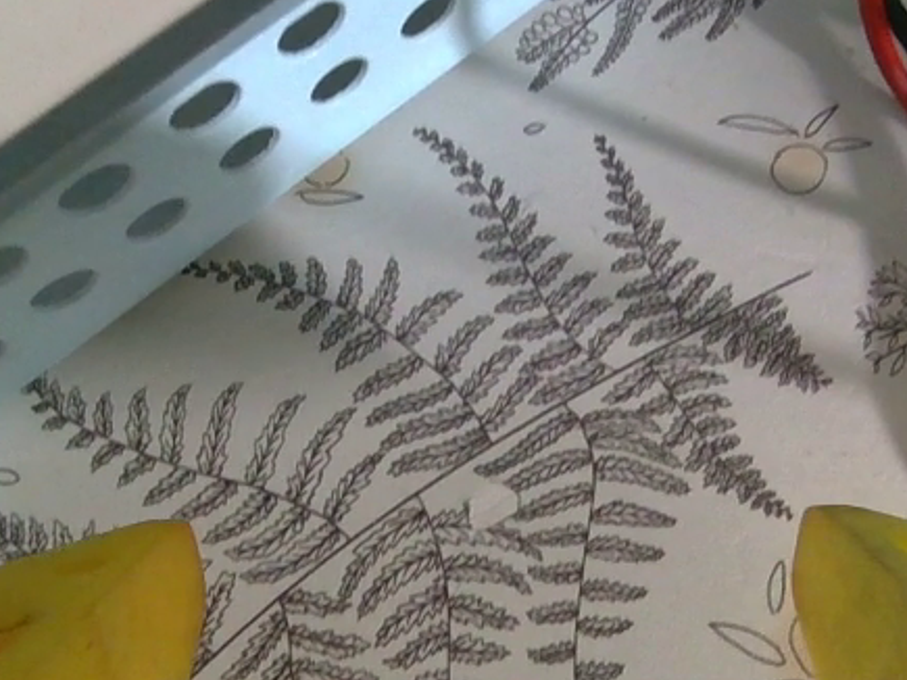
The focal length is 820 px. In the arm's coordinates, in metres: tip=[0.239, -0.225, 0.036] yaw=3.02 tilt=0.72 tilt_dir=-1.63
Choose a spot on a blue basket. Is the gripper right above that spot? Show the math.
Blue basket: pixel (222, 153)
Going straight down, the gripper lands at: (503, 541)
Gap right in the image ≈ -0.032 m
Gap up in the image ≈ 0.047 m
Image right, in the arm's axes = (cos(yaw), sin(yaw)) = (cos(3.02), sin(3.02)) = (-0.993, 0.121)
Image up, in the arm's axes = (-sin(yaw), cos(yaw)) = (-0.121, -0.993)
Move = gap right × image right + gap up × image up = -0.032 × (-0.993, 0.121) + 0.047 × (-0.121, -0.993) = (0.026, -0.051) m
New position = tip + move = (0.239, -0.225) + (0.026, -0.051) = (0.265, -0.276) m
Length of the move = √(0.026² + (-0.051)²) = 0.057 m
Lined up (within 0.02 m)? 0.057 ≥ 0.02, so no
